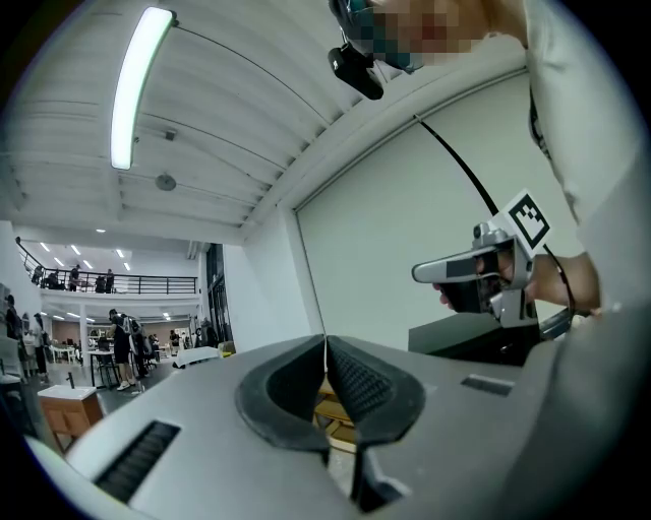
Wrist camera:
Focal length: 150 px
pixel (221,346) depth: 118.1 inches
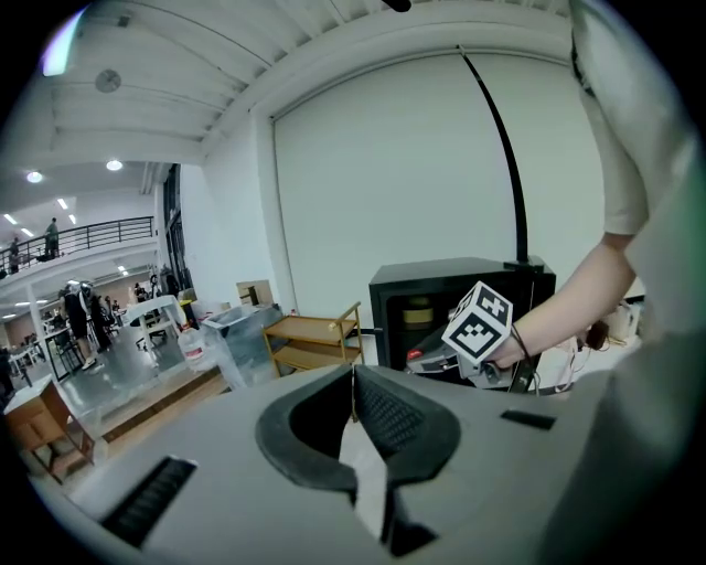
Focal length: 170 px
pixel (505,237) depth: 31.5 inches
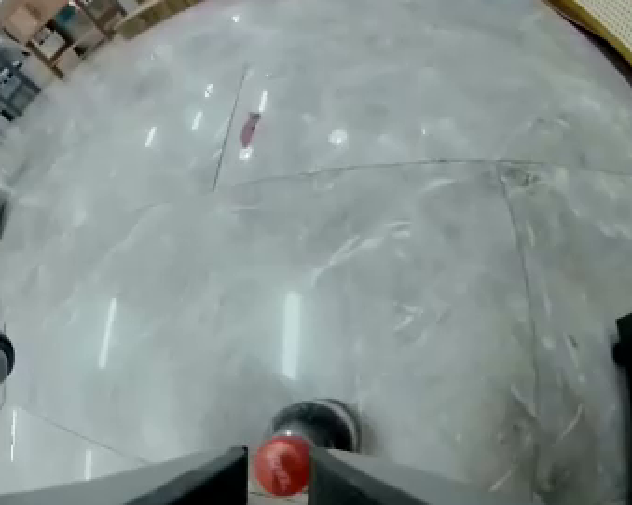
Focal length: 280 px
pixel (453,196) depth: 13.7 inches
